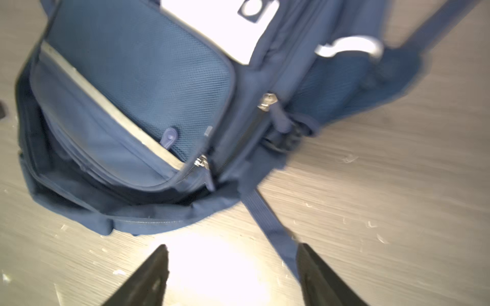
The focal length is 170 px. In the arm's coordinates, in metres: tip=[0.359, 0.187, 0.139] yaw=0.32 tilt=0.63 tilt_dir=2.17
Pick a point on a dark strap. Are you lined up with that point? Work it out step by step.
Dark strap: at (268, 225)
Where the gripper would land if lowered vertically: (258, 212)
Gap right in the image: about 0.011 m
Gap up in the image: about -0.015 m
Image right, in the arm's axes = (cos(yaw), sin(yaw)) = (cos(0.32), sin(0.32)) = (0.949, 0.315)
Image up, in the arm's axes = (-sin(yaw), cos(yaw)) = (-0.315, 0.949)
Move = gap right * image right + gap up * image up = 0.011 * (0.949, 0.315) + (-0.015) * (-0.315, 0.949) = (0.015, -0.011) m
New position = tip + move = (0.359, 0.187) + (0.015, -0.011) = (0.374, 0.176) m
Length of the move = sqrt(0.015^2 + (-0.011)^2) = 0.019 m
Lined up (within 0.02 m)? 0.019 < 0.02, so yes
